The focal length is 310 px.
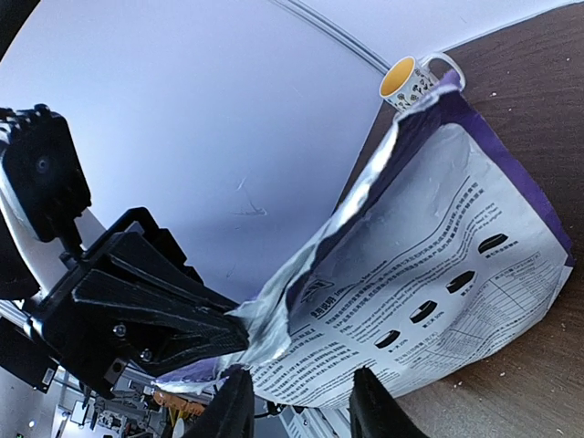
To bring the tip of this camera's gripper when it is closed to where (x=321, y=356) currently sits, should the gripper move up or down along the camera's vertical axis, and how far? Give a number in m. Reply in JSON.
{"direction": "down", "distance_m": 0.027}

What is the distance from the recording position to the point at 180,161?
0.64 metres

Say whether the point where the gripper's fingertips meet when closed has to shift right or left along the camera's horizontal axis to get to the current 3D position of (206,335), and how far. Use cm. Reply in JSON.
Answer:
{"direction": "left", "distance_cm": 3.8}

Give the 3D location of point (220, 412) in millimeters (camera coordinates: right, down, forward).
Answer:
(-19, 49, 65)

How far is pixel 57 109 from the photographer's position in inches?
20.71

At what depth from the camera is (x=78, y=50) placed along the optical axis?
52.7 centimetres

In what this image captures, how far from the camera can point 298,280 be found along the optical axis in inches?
3.73

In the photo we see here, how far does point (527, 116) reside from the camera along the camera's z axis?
323 millimetres

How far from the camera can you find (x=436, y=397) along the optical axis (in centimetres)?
28.2

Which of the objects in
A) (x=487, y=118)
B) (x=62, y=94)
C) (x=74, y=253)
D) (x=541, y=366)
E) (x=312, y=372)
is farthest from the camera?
(x=62, y=94)

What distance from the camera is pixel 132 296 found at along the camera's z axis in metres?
0.11

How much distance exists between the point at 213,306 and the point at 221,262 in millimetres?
599

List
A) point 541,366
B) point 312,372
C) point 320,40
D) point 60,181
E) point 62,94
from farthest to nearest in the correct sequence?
point 320,40, point 62,94, point 541,366, point 312,372, point 60,181

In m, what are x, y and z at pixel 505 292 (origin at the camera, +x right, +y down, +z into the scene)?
(0.142, 0.051, 0.172)

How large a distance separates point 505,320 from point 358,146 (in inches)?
25.73

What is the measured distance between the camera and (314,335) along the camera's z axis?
15.9 centimetres

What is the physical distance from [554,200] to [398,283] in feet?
0.85

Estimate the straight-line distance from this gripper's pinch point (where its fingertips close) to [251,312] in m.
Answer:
0.03

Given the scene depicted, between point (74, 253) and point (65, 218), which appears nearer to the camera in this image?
point (65, 218)

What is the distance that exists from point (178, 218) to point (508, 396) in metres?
0.66

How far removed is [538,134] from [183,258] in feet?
1.36

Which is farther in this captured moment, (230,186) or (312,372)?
(230,186)

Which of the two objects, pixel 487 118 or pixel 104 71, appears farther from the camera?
pixel 104 71

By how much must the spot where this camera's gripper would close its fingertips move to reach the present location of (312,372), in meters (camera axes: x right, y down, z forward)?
(0.008, 0.042, 0.084)

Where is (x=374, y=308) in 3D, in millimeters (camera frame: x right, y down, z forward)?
(41, 48, 155)

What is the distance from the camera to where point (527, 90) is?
33.3 centimetres

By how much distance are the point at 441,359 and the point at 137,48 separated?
78.9 centimetres
